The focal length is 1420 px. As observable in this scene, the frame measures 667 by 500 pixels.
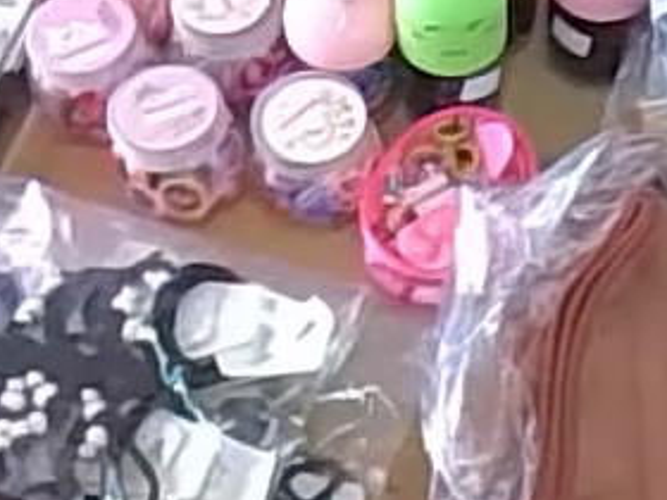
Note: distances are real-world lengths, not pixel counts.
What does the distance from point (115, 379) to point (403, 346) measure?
131 millimetres

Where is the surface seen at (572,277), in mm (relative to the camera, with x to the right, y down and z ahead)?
(102, 12, 600)

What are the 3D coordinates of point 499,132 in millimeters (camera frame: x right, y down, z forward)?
(79, -56, 668)

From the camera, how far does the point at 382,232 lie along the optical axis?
0.658m

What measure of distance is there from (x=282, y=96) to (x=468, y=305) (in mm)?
150

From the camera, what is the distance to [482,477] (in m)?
0.562

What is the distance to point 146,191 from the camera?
0.683 metres

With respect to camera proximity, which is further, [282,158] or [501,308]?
[282,158]

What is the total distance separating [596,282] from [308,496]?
154mm

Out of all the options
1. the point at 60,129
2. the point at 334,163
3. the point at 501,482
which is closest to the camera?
the point at 501,482

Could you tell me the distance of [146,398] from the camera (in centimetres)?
60.1

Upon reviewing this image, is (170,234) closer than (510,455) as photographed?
No

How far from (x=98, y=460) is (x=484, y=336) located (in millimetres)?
164

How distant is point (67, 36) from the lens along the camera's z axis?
692 millimetres

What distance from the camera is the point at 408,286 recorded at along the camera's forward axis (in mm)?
659

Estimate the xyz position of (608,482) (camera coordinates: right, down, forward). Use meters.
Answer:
(0.112, 0.095, 0.576)

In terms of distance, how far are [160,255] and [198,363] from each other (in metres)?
0.063

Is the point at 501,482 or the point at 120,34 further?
the point at 120,34

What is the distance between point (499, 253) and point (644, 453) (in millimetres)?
103

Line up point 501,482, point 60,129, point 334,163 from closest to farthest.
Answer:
point 501,482 < point 334,163 < point 60,129

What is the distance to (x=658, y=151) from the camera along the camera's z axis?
0.621 m

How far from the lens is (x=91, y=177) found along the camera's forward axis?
0.744 meters

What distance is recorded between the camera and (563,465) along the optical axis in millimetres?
576
